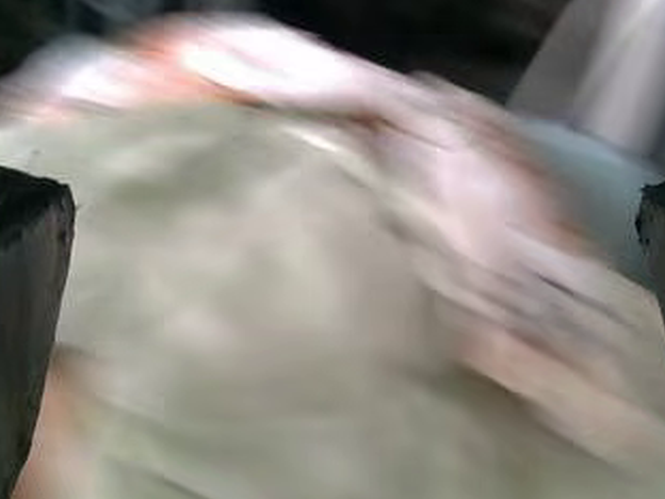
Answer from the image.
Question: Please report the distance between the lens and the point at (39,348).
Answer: 9.4 centimetres

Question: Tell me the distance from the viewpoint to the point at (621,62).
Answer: 86.7 centimetres

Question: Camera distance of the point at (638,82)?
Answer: 83.9 centimetres

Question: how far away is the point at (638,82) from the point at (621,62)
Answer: 3.8 centimetres

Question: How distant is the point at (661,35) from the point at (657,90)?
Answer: 5.4 centimetres

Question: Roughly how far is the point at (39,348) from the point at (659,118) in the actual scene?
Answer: 83.0 centimetres

